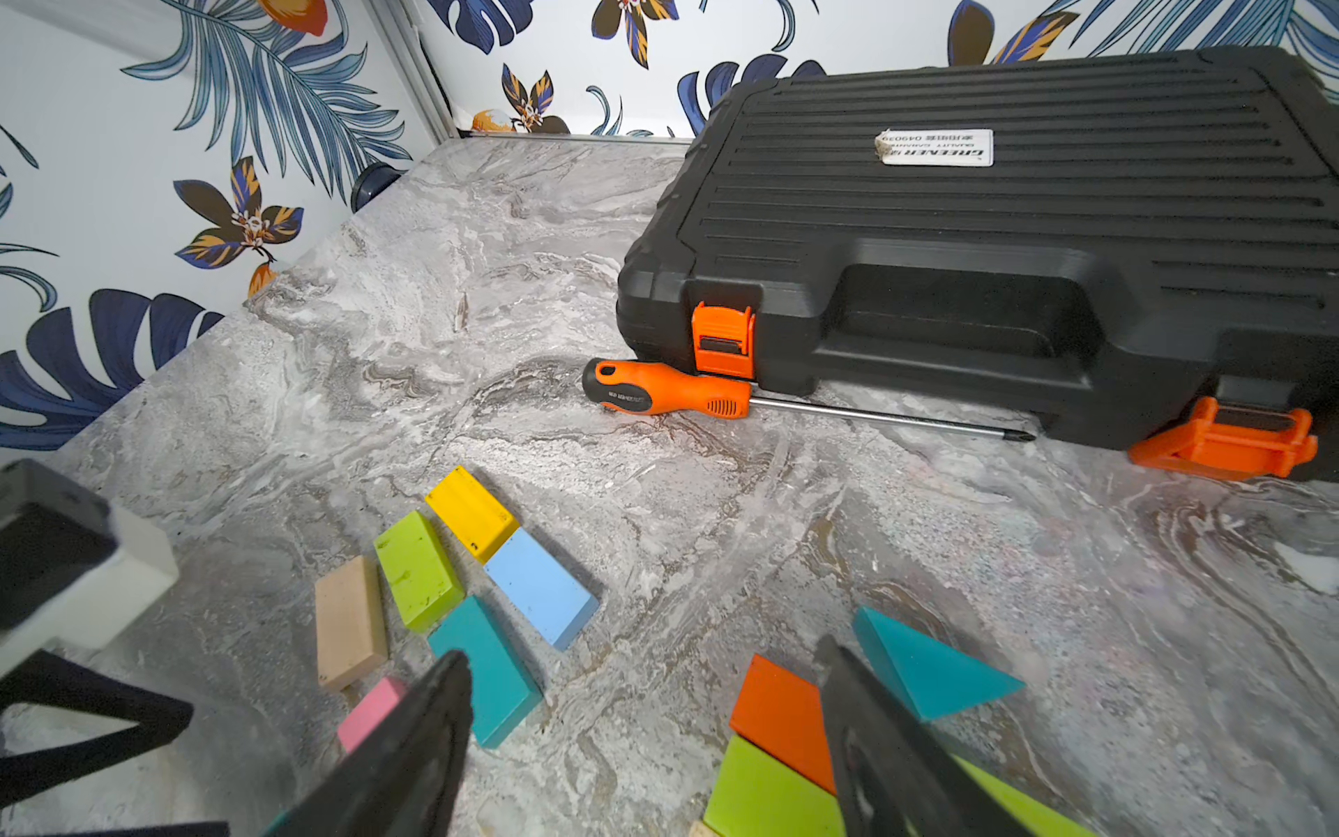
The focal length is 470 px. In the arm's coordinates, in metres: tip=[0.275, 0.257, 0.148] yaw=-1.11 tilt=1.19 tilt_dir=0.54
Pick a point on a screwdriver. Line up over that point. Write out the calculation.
Screwdriver: at (639, 388)
Going straight down, the gripper lands at: (708, 764)
Gap right in the picture ≈ -0.028 m
Gap up in the picture ≈ 0.177 m
Picture right, in the arm's axes = (cos(yaw), sin(yaw)) = (cos(-1.11), sin(-1.11)) = (0.445, -0.896)
Picture up, in the arm's axes = (-sin(yaw), cos(yaw)) = (0.896, 0.445)
Move = gap right × picture right + gap up × picture up = -0.028 × (0.445, -0.896) + 0.177 × (0.896, 0.445) = (0.146, 0.104) m
Goal = tip + move = (0.275, 0.257) + (0.146, 0.104) = (0.421, 0.361) m
Length of the move = √(0.146² + 0.104²) = 0.179 m
Lined up already (within 0.02 m)? 0.179 ≥ 0.02, so no
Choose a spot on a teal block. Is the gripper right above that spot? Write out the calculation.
Teal block: at (504, 699)
Going straight down, the gripper lands at: (708, 764)
Gap right in the picture ≈ -0.091 m
Gap up in the picture ≈ 0.023 m
Picture right, in the arm's axes = (cos(yaw), sin(yaw)) = (cos(-1.11), sin(-1.11)) = (0.445, -0.896)
Picture up, in the arm's axes = (-sin(yaw), cos(yaw)) = (0.896, 0.445)
Move = gap right × picture right + gap up × picture up = -0.091 × (0.445, -0.896) + 0.023 × (0.896, 0.445) = (-0.020, 0.092) m
Goal = tip + move = (0.275, 0.257) + (-0.020, 0.092) = (0.255, 0.349) m
Length of the move = √((-0.020)² + 0.092²) = 0.094 m
Lined up (within 0.02 m)? 0.094 ≥ 0.02, so no
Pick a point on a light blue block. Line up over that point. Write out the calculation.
Light blue block: at (541, 588)
Going straight down, the gripper lands at: (708, 764)
Gap right in the picture ≈ -0.080 m
Gap up in the picture ≈ 0.070 m
Picture right, in the arm's axes = (cos(yaw), sin(yaw)) = (cos(-1.11), sin(-1.11)) = (0.445, -0.896)
Picture up, in the arm's axes = (-sin(yaw), cos(yaw)) = (0.896, 0.445)
Move = gap right × picture right + gap up × picture up = -0.080 × (0.445, -0.896) + 0.070 × (0.896, 0.445) = (0.027, 0.103) m
Goal = tip + move = (0.275, 0.257) + (0.027, 0.103) = (0.302, 0.360) m
Length of the move = √(0.027² + 0.103²) = 0.106 m
Lined up already (within 0.02 m)? 0.106 ≥ 0.02, so no
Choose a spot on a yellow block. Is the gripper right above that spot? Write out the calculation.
Yellow block: at (471, 513)
Going straight down, the gripper lands at: (708, 764)
Gap right in the picture ≈ -0.131 m
Gap up in the picture ≈ 0.115 m
Picture right, in the arm's axes = (cos(yaw), sin(yaw)) = (cos(-1.11), sin(-1.11)) = (0.445, -0.896)
Picture up, in the arm's axes = (-sin(yaw), cos(yaw)) = (0.896, 0.445)
Move = gap right × picture right + gap up × picture up = -0.131 × (0.445, -0.896) + 0.115 × (0.896, 0.445) = (0.045, 0.169) m
Goal = tip + move = (0.275, 0.257) + (0.045, 0.169) = (0.320, 0.426) m
Length of the move = √(0.045² + 0.169²) = 0.175 m
Lined up (within 0.02 m)? 0.175 ≥ 0.02, so no
